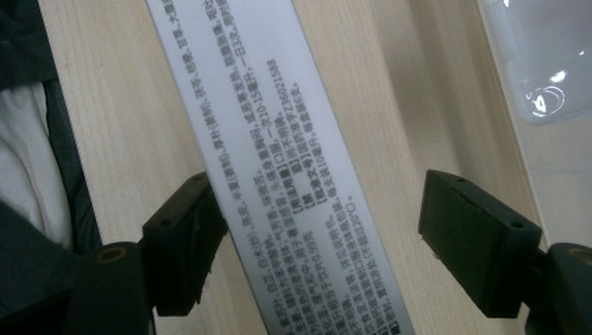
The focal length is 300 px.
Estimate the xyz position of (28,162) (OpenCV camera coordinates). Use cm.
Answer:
(-19.6, -0.3, 22.1)

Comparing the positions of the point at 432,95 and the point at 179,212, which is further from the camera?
the point at 432,95

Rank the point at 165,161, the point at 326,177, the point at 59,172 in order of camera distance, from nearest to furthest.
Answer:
1. the point at 326,177
2. the point at 165,161
3. the point at 59,172

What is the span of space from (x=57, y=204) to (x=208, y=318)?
16.3 cm

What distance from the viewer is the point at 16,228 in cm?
21.8

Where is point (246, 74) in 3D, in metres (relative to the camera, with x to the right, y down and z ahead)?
(-0.009, -0.018, 0.058)

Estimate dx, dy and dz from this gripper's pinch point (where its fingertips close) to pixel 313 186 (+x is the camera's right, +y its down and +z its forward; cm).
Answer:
(-0.5, -0.3, -5.3)

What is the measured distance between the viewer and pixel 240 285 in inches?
6.02

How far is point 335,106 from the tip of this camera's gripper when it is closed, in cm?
5.8

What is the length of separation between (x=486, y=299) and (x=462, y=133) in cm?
10.8

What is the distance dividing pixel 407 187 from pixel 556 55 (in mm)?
81

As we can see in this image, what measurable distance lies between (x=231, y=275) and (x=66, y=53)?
0.14 meters

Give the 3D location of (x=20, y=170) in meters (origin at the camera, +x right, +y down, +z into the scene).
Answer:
(-0.199, 0.003, 0.218)

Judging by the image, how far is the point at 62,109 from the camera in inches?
9.22

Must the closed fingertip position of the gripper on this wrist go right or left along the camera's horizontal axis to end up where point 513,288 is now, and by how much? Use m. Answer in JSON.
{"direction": "right", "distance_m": 0.042}

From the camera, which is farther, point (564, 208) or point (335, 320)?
point (564, 208)

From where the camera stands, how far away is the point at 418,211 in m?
0.16

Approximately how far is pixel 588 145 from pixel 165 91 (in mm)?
225

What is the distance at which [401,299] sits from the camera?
2.39 inches

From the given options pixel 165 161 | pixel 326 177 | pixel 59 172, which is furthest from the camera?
pixel 59 172

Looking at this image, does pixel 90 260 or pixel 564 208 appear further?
pixel 564 208

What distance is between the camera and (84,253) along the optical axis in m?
0.25

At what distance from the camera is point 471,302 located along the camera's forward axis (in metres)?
0.16

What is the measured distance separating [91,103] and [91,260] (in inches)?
4.57

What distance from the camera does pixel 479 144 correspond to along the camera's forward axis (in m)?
0.16

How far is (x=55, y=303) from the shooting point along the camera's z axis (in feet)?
0.20

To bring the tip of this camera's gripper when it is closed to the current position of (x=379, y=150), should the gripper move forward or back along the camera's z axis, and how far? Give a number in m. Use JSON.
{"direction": "forward", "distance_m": 0.044}
